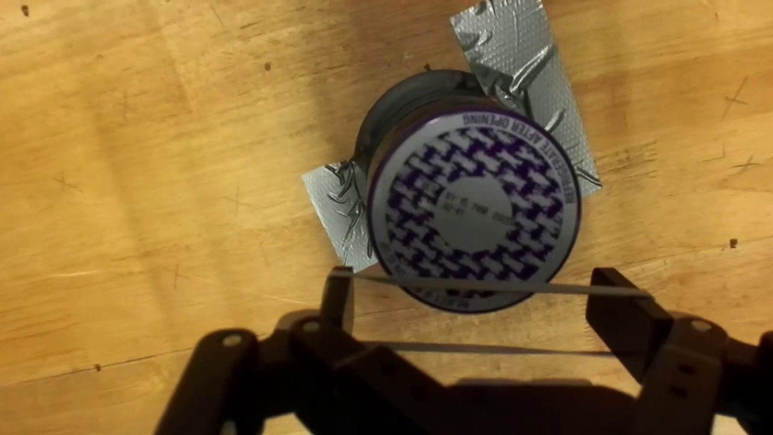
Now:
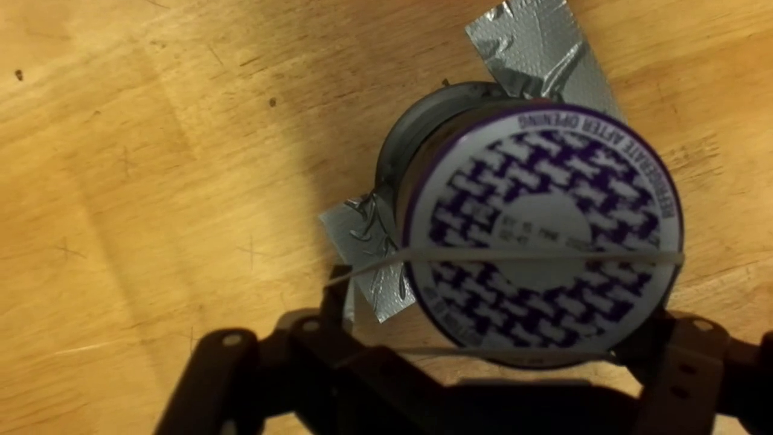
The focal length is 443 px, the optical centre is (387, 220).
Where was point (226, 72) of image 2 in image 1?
[226, 33]
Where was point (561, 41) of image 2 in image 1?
[534, 42]
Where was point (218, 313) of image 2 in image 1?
[203, 254]
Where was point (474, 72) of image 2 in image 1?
[454, 61]
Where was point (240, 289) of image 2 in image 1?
[224, 234]
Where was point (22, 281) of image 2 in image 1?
[19, 206]
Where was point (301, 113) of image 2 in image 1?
[293, 80]
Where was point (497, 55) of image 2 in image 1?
[476, 48]
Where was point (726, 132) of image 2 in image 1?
[664, 141]
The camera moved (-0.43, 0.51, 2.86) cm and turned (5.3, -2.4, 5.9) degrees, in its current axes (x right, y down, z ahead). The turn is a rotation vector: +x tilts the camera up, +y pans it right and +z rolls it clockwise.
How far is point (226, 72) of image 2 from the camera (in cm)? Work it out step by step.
In image 1: (226, 33)
Lens distortion: small
With the camera's turn undone = (226, 33) rotated by (-5.3, 2.4, -5.9) degrees = (236, 97)
Shift in y = 97 − 72 = 25 px
Pixels from centre = 97 − 220 = -123 px
Depth = (focal length × move down − pixels from centre × move ahead) / shift = (443 × 0.51 − (-123) × 2.86) / 25 = (225.93 − (-351.78)) / 25 = 577.71 / 25 = 23.1 cm
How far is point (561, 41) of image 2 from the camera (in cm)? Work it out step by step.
In image 1: (534, 42)
Lens distortion: small
With the camera's turn undone = (534, 42) rotated by (-5.3, 2.4, -5.9) degrees = (533, 71)
Shift in y = 71 − 41 = 30 px
Pixels from centre = 71 − 220 = -149 px
Depth = (focal length × move down − pixels from centre × move ahead) / shift = (443 × 0.51 − (-149) × 2.86) / 30 = (225.93 − (-426.14)) / 30 = 652.07 / 30 = 21.7 cm
